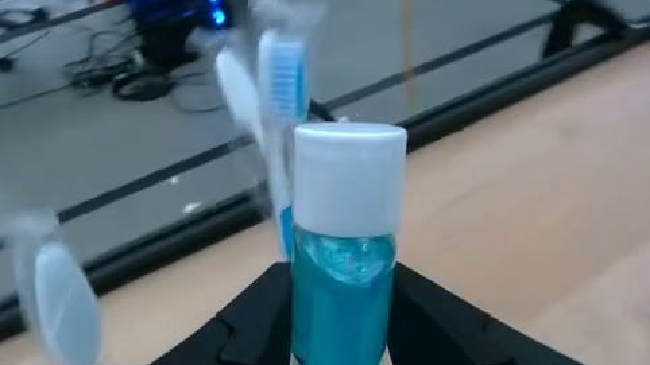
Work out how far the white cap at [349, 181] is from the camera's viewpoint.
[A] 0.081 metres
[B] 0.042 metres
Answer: A
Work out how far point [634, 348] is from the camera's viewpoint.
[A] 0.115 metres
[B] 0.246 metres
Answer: B
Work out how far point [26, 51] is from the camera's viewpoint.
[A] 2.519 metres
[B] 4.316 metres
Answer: A
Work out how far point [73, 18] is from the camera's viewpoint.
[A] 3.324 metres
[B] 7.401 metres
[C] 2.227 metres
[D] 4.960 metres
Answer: C
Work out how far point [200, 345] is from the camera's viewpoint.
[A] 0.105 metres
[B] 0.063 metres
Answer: B
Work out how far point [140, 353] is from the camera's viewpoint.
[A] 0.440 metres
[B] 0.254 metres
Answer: B
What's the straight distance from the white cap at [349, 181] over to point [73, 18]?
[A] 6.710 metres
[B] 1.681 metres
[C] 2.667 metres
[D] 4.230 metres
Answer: C
